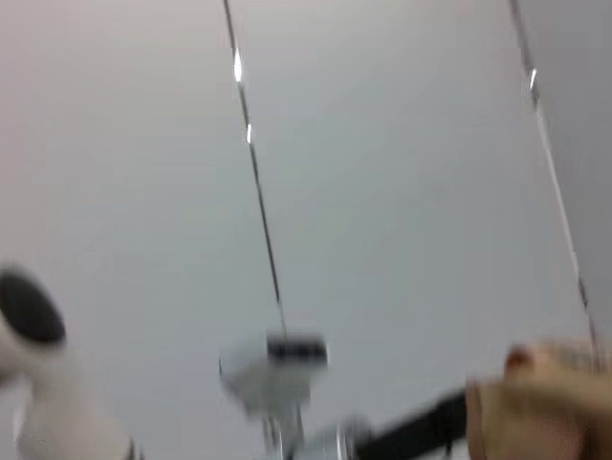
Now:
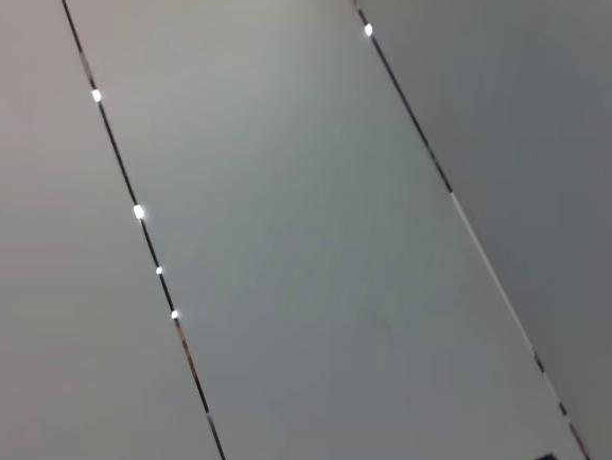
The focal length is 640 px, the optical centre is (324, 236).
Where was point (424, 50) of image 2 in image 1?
out of view
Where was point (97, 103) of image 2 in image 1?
out of view
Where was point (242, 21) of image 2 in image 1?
out of view
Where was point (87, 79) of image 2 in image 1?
out of view
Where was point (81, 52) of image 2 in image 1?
out of view
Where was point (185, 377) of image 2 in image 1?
[250, 195]
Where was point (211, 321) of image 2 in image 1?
[281, 151]
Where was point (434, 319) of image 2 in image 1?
[483, 191]
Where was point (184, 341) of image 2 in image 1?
[253, 163]
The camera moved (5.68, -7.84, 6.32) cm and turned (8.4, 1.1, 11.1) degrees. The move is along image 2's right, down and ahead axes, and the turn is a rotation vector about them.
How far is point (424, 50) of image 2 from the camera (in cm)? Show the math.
Same point in image 1: out of view, so can't triangulate
Depth ≈ 86.2 cm
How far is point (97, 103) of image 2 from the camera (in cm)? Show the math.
Same point in image 1: out of view, so can't triangulate
Depth ≈ 85.3 cm
